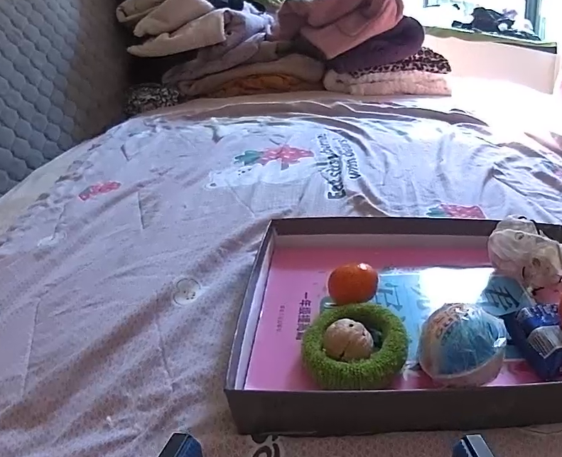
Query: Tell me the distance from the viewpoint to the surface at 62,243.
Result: 47.0 centimeters
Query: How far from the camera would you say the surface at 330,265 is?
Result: 39.2 centimeters
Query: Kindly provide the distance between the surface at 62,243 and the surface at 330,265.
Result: 31.0 centimeters
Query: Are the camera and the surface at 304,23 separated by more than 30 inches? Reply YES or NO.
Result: YES
